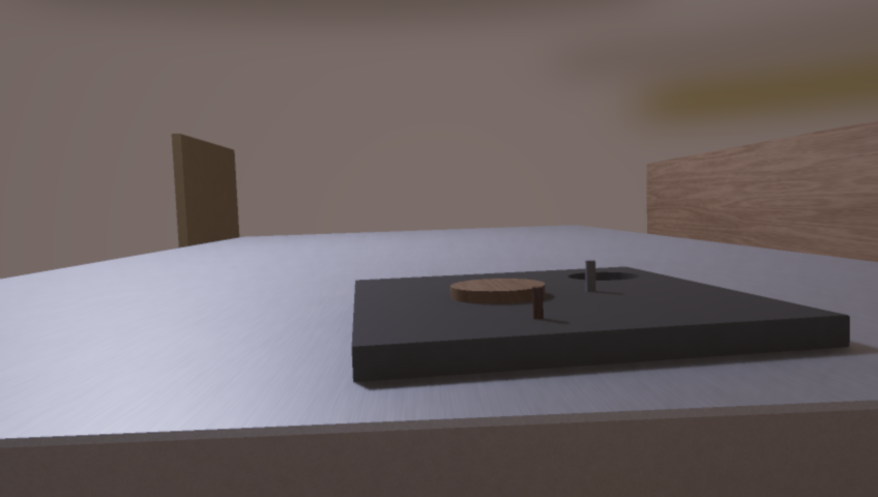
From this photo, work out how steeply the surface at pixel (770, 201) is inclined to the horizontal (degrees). 90
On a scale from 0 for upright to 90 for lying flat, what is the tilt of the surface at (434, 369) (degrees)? 0
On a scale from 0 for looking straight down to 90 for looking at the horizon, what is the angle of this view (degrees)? 86
